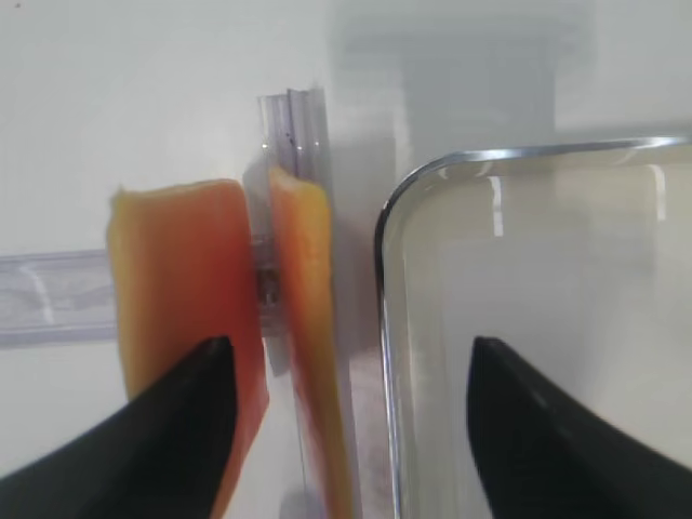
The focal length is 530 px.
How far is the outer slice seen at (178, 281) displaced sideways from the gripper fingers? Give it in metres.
Roughly 0.037 metres to the left for the outer slice seen at (178, 281).

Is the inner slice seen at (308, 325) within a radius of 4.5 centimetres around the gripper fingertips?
yes

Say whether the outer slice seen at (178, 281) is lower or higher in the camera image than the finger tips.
In the camera image, the outer slice seen at (178, 281) appears higher than the finger tips.

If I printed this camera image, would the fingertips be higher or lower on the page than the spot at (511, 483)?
The fingertips are higher in the camera image.

